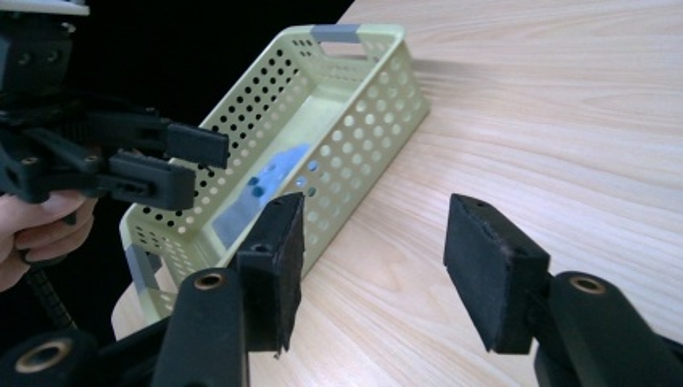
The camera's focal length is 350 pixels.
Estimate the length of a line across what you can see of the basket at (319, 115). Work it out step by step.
True size ≈ 29.7 cm
Edges: (149, 321), (399, 25)
Apparent size = √((399 − 149)² + (321 − 25)²) = 387 px
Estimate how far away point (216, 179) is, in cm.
43.0
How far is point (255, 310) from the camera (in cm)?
7.2
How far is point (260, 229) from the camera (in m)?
0.079
